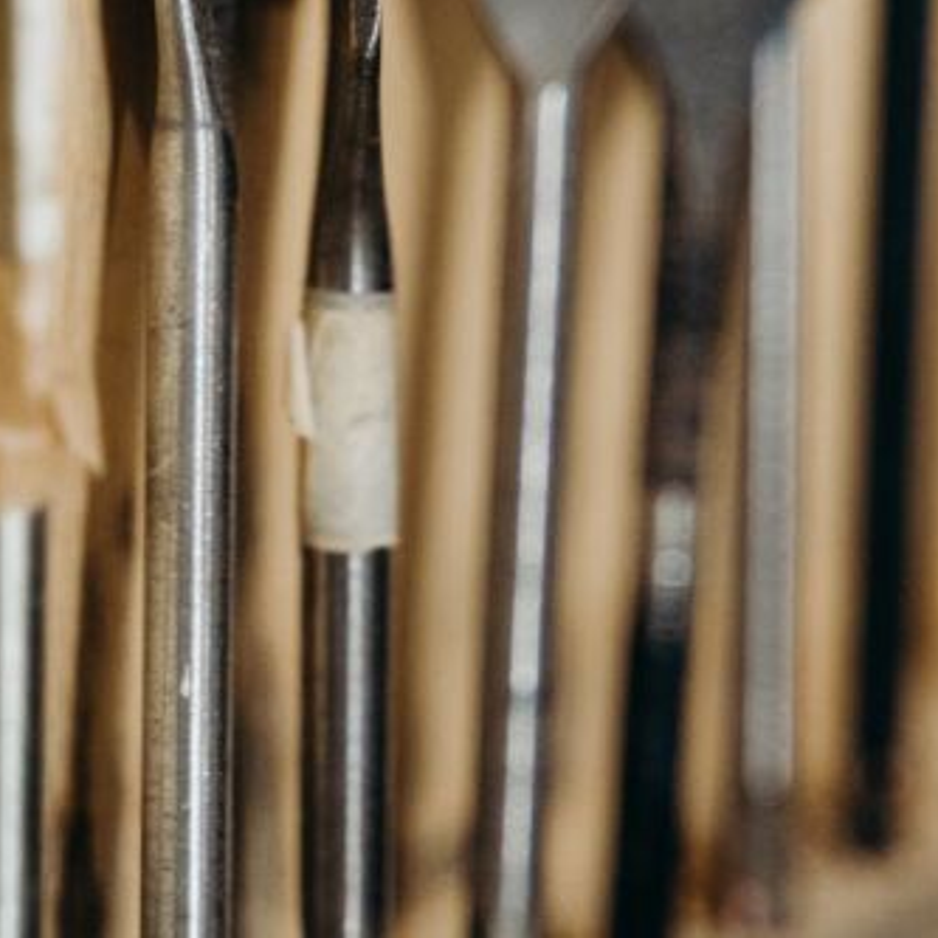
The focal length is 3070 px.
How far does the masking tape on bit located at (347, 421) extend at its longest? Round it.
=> 2 cm
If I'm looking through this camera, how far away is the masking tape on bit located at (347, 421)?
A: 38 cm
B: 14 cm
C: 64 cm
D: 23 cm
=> D
